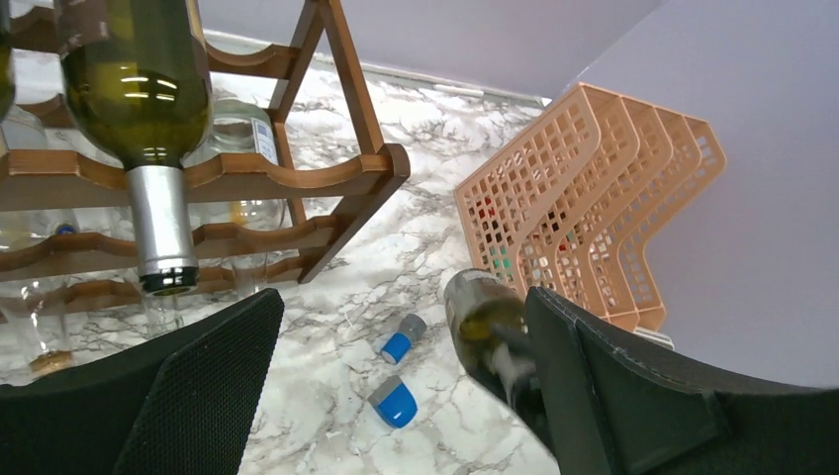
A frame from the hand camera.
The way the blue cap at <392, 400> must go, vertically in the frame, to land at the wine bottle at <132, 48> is up.
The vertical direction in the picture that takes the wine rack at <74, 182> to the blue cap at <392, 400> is down.
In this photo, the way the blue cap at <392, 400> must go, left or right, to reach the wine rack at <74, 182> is left.
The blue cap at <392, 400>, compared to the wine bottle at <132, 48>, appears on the right side in the image.
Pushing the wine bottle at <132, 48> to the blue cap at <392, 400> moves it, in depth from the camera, farther
